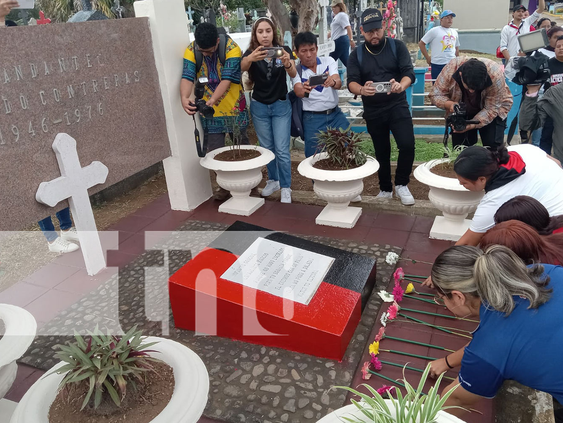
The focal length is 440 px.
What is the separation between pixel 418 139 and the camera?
6.50m

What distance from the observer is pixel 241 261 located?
275 centimetres

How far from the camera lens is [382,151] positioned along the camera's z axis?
411 centimetres

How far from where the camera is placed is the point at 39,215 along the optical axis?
10.1ft

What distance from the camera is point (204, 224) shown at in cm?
415

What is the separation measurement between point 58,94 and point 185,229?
1.54 meters

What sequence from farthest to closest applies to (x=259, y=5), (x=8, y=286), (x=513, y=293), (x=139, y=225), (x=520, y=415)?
(x=259, y=5) > (x=139, y=225) > (x=8, y=286) > (x=520, y=415) > (x=513, y=293)

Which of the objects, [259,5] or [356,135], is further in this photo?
[259,5]

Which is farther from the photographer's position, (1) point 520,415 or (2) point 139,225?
(2) point 139,225

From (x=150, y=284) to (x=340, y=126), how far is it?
2282 millimetres

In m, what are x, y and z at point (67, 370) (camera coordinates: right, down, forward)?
(-0.78, 0.58, 1.64)

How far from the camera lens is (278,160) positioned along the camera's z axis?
437cm

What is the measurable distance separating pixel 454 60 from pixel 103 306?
11.1 ft

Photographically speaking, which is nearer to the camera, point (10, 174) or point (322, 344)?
point (322, 344)

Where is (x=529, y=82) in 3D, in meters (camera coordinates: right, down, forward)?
(2.50, -1.30, 4.37)

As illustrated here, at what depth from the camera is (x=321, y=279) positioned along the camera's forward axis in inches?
104

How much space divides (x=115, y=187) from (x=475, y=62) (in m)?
4.01

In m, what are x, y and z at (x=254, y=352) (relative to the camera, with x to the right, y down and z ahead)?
(-0.15, 0.81, 2.54)

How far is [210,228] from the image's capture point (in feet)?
13.4

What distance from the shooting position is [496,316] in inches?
62.2

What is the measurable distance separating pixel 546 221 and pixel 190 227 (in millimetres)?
2928

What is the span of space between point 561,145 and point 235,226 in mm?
2621

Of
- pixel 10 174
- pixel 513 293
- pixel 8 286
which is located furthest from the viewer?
pixel 8 286
